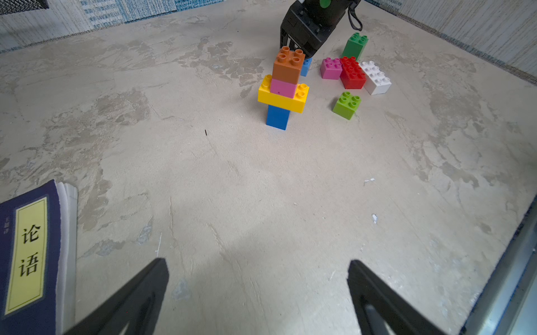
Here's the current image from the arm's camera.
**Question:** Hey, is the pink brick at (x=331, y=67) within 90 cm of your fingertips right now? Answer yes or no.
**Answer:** Yes

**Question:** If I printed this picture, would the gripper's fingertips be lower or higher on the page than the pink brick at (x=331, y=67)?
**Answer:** Lower

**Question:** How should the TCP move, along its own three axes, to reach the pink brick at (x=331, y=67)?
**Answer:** 13.2 cm to the right, then 7.7 cm up, then 31.8 cm forward

